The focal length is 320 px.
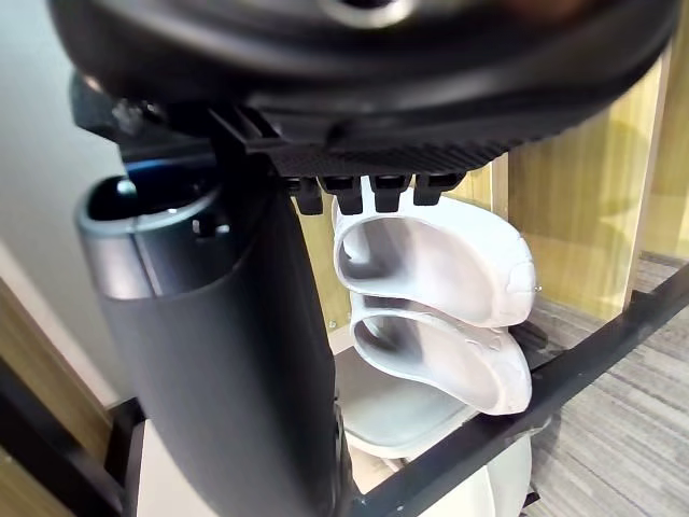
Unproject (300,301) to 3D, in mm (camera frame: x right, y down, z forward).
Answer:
(-10, 7, 65)

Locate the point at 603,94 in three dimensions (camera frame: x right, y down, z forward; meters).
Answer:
(0.037, -0.025, 0.047)

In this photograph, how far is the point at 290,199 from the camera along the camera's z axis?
0.070m

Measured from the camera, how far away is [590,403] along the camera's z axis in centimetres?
77.3

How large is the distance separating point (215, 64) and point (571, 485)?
1.286 meters

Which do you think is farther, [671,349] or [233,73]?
[671,349]

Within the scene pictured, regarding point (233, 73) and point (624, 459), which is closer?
point (233, 73)

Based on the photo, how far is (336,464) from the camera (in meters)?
0.080

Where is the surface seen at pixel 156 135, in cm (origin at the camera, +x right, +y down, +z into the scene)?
(-3.0, -2.0, 5.0)

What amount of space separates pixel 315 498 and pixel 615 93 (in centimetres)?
9.4

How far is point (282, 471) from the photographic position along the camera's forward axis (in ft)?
0.212

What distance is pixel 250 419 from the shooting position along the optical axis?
0.191ft

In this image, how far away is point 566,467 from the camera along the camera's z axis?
924mm

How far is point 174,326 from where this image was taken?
0.049 meters

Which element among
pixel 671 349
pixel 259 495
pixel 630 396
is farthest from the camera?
pixel 630 396

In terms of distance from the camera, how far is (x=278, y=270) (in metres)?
0.058

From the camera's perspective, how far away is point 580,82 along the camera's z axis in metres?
0.045

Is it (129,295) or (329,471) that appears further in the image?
(329,471)

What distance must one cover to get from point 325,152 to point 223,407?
0.048 metres

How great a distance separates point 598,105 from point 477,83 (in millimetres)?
21

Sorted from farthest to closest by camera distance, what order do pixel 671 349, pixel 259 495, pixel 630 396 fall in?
1. pixel 630 396
2. pixel 671 349
3. pixel 259 495
